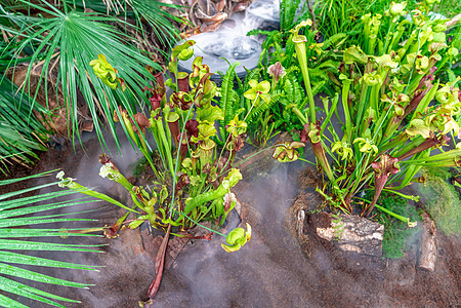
closest to lens, the spot at [436, 174] or the tropical plant at [178, 154] = the tropical plant at [178, 154]
distance from camera to the spot at [445, 225] = 857 mm
range to the spot at [347, 236] = 808 mm
distance between the tropical plant at [178, 154] and the spot at [347, 236] = 427 mm
measured depth of the spot at [186, 252] = 817 mm
